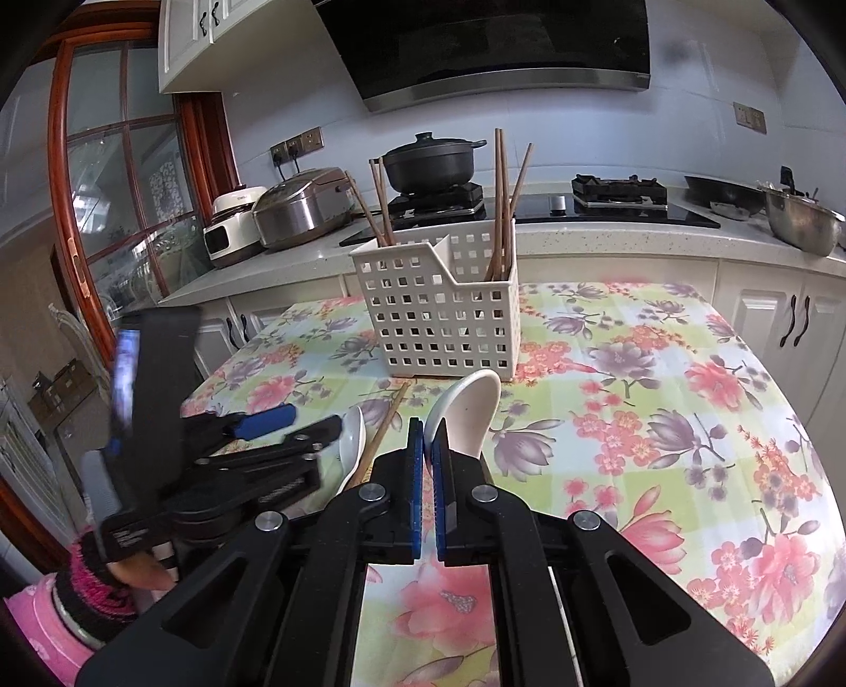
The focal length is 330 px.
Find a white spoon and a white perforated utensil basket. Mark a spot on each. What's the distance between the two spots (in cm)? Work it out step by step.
White spoon: pixel (353, 435), depth: about 29.4 cm
White perforated utensil basket: pixel (439, 321), depth: about 30.9 cm
Difference in the image plane: about 13.4 cm
Depth difference = 30.9 - 29.4 = 1.5 cm
Total distance = sqrt(difference in the image plane^2 + depth difference^2) = sqrt(13.4^2 + 1.5^2) = 13.5 cm
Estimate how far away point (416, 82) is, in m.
0.742
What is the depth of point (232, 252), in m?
0.936
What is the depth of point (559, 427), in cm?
25.8
